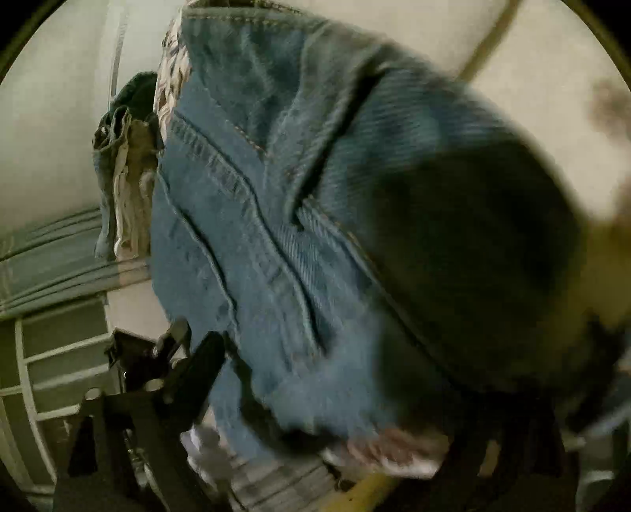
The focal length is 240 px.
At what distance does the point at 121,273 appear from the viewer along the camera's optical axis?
138.2 centimetres

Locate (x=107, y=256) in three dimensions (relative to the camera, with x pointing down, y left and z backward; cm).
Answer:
(-2.6, 46.6, -39.7)

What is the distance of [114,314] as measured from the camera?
1299 mm

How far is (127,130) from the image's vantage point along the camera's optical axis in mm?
305

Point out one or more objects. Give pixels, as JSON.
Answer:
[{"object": "white rack", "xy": [51, 355]}, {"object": "pants", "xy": [256, 236]}]

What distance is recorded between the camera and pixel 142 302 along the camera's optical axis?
1.456 metres

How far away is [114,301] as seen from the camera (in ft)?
4.404

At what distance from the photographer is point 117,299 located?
136.2 centimetres

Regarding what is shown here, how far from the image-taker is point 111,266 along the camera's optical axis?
1354 millimetres

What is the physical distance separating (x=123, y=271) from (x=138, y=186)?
4.857 ft

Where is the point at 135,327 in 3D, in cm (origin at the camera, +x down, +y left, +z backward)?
(41.7, 126.9, -134.2)

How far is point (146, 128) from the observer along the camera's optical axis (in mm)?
361
